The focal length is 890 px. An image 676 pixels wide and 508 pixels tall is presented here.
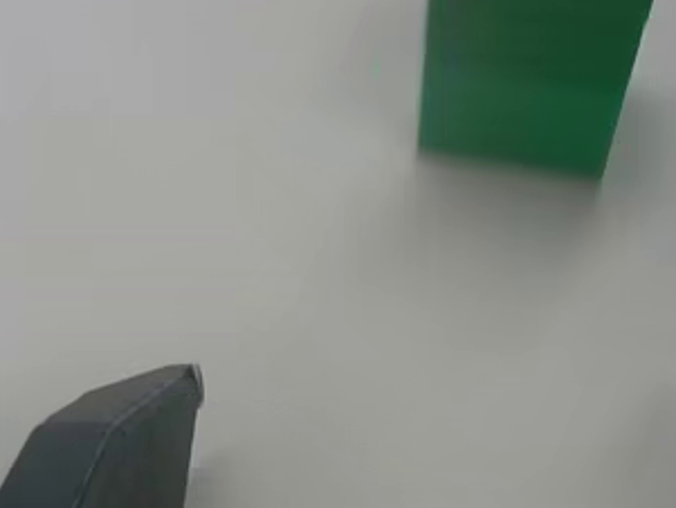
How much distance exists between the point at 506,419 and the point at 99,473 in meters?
0.06

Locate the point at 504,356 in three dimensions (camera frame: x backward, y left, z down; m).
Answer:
(-0.119, -0.023, 0.014)

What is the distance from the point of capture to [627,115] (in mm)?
152

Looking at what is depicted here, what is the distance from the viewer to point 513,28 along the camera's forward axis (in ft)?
0.43

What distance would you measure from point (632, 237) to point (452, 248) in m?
0.03

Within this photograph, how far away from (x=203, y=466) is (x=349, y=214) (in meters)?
0.05

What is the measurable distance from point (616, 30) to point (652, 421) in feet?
0.18

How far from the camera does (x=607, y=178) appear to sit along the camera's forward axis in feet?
0.47

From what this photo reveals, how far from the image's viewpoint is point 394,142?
0.15m

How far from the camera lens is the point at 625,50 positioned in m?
0.13

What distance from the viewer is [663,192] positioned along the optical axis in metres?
0.14

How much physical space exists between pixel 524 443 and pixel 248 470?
0.113 ft

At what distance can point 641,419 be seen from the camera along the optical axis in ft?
0.36

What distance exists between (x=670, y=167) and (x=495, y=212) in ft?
0.10

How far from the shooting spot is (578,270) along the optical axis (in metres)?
0.13

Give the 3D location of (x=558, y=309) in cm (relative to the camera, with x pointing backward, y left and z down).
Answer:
(-12.5, -3.1, 0.8)

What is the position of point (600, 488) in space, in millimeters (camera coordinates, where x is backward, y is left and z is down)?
(-104, -32, 28)

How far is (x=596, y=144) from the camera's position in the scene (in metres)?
0.14
